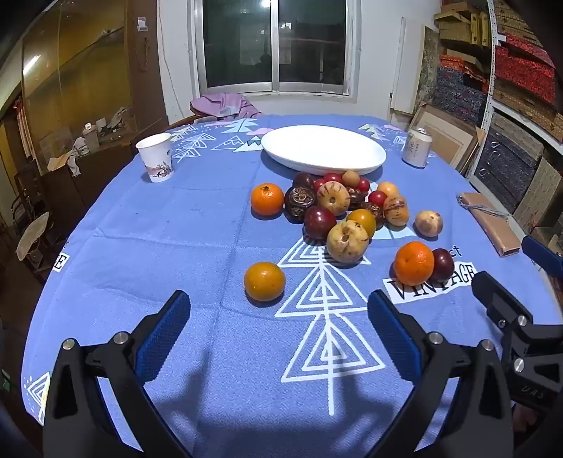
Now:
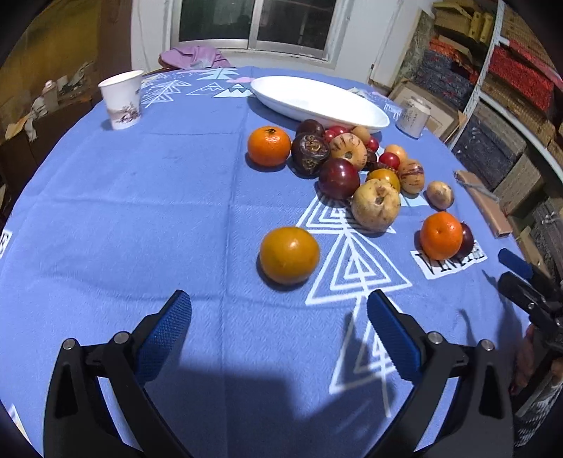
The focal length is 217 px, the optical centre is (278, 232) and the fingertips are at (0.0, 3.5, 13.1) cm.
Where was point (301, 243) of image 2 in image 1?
[269, 273]
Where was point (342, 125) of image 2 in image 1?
[334, 172]
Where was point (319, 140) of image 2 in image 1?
[306, 190]
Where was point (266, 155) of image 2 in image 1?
[263, 207]
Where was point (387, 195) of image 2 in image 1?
[351, 233]
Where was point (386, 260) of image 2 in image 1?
[352, 287]
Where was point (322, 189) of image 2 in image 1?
[305, 232]
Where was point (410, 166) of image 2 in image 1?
[391, 202]
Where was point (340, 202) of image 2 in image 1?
[321, 241]
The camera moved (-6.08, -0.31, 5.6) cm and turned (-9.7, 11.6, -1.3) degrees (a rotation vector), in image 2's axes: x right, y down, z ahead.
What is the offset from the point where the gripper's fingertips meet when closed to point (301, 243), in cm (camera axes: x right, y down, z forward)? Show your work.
Match in image 1: (269, 273)
Lens distortion: small
With the camera's turn undone = (269, 273) rotated by (9.7, -11.6, 1.3) degrees = (224, 236)
Parallax in x = 224 − 301 = -77 px
Pixels from centre = 224 − 278 = -54 px
Depth = (focal length × move right − pixels from centre × move ahead) ÷ parallax = (217 × (-6.08) − (-54) × 5.6) ÷ (-77) = (-1319.36 − (-302.4)) ÷ (-77) = -1016.96 ÷ (-77) = 13.2 cm
Right of the camera = (x − centre x) × depth ÷ focal length = (301 − 278) × 13.2 ÷ 217 = 1.4 cm
Down from the camera = (y − centre y) × depth ÷ focal length = (243 − 232) × 13.2 ÷ 217 = 0.7 cm
Offset = (right, down, depth) − fingertips = (1.4, 0.7, 13.2) − (0.0, 3.5, 13.1) = (1.4, -2.8, 0.1) cm
Would closing now pinch that exact spot? no
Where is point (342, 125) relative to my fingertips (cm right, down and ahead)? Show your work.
Match in image 1: (334, 172)
Lens distortion: too large to triangulate
Depth ≈ 25.7 cm
Right of the camera ≈ 8.6 cm
Down from the camera ≈ -14.3 cm
Offset = (right, down, depth) − fingertips = (8.6, -14.3, 25.7) − (0.0, 3.5, 13.1) = (8.6, -17.8, 12.6) cm
Would closing now pinch that exact spot? no
